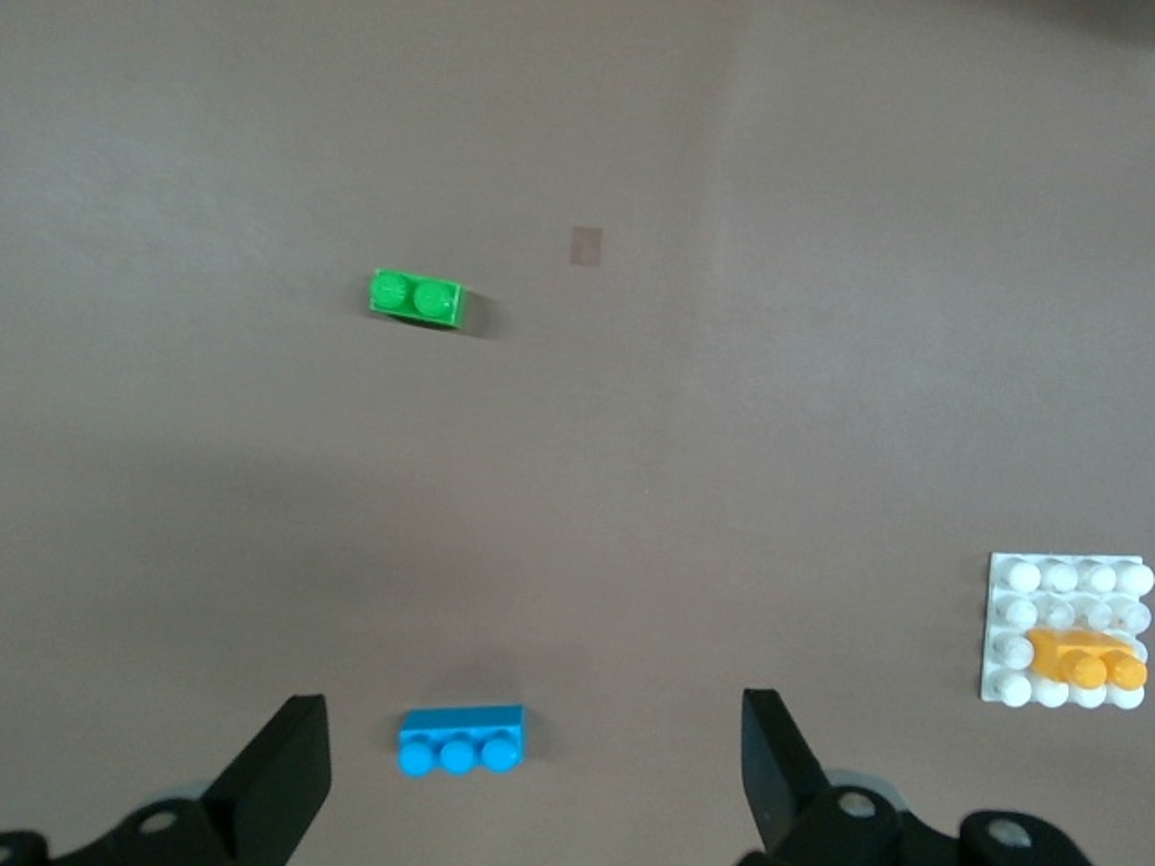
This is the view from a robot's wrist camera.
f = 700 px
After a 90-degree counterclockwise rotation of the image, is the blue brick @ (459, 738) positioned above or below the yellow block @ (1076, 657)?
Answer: Below
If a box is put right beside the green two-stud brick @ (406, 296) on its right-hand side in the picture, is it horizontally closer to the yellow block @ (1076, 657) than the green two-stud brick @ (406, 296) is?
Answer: Yes
